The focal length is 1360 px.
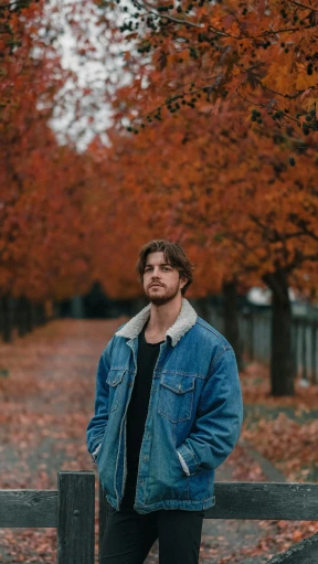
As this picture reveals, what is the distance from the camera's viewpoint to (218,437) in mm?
5612

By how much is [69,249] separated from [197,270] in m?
29.4

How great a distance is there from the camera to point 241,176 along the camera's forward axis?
1625 centimetres

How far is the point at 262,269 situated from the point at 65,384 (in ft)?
38.3

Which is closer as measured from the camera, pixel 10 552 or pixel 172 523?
pixel 172 523

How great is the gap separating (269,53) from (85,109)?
16.3 meters

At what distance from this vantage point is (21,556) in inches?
399

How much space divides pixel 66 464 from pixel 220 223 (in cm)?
500

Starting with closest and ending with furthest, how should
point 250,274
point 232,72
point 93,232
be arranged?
point 232,72
point 250,274
point 93,232

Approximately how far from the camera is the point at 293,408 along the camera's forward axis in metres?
22.2

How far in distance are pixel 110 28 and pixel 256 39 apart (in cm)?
721

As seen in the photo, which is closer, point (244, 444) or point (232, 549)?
point (232, 549)

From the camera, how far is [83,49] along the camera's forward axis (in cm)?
1671

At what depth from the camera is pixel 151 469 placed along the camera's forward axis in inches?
221

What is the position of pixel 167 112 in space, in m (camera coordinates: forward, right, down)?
(14.10, 0.08, -1.74)

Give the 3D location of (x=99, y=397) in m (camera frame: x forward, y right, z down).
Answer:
(5.96, -0.26, 0.51)

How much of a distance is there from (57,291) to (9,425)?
52.4 meters

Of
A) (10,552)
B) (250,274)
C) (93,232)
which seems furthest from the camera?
(93,232)

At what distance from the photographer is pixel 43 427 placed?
20.1 meters

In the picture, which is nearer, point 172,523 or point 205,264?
point 172,523

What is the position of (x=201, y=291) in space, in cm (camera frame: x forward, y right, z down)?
(3220, 100, 24)

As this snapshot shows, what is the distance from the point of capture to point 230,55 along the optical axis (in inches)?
318

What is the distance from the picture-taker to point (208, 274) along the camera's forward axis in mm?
26018
